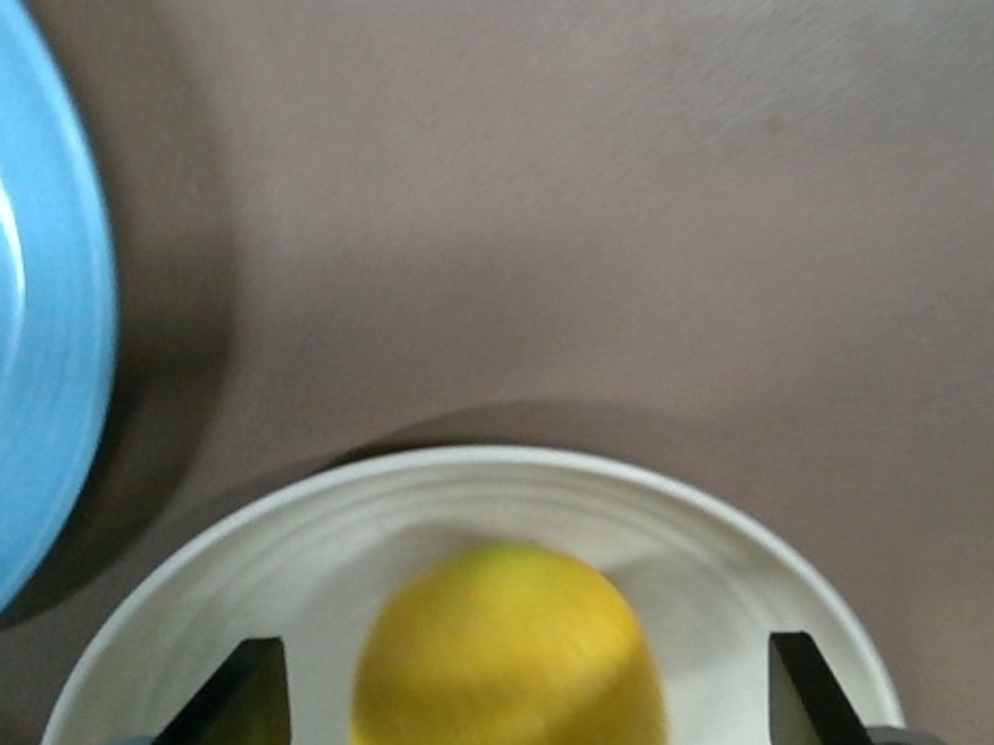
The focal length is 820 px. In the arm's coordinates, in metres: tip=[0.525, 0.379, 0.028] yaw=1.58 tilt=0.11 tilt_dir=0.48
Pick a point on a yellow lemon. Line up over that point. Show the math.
Yellow lemon: at (512, 693)
Spot straight below the gripper: (530, 646)
Gap right in the image ≈ -0.003 m
Gap up in the image ≈ -0.004 m
Image right, in the arm's axes = (cos(yaw), sin(yaw)) = (cos(1.58), sin(1.58)) = (-0.009, 1.000)
Image up, in the arm's axes = (-sin(yaw), cos(yaw)) = (-1.000, -0.009)
Move = gap right · image right + gap up · image up = -0.003 · (-0.009, 1.000) + (-0.004) · (-1.000, -0.009) = (0.004, -0.003) m
Goal = tip + move = (0.525, 0.379) + (0.004, -0.003) = (0.529, 0.376) m
Distance to move = √(0.004² + (-0.003)²) = 0.005 m
Lined up before the move (within 0.02 m)? 0.005 < 0.02, so yes
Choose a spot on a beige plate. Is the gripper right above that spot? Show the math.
Beige plate: at (749, 568)
Spot straight below the gripper: (530, 646)
Gap right in the image ≈ 0.049 m
Gap up in the image ≈ 0.005 m
Image right, in the arm's axes = (cos(yaw), sin(yaw)) = (cos(1.58), sin(1.58)) = (-0.009, 1.000)
Image up, in the arm's axes = (-sin(yaw), cos(yaw)) = (-1.000, -0.009)
Move = gap right · image right + gap up · image up = 0.049 · (-0.009, 1.000) + 0.005 · (-1.000, -0.009) = (-0.005, 0.049) m
Goal = tip + move = (0.525, 0.379) + (-0.005, 0.049) = (0.520, 0.428) m
Distance to move = √((-0.005)² + 0.049²) = 0.049 m
Lined up (within 0.02 m)? 0.049 ≥ 0.02, so no
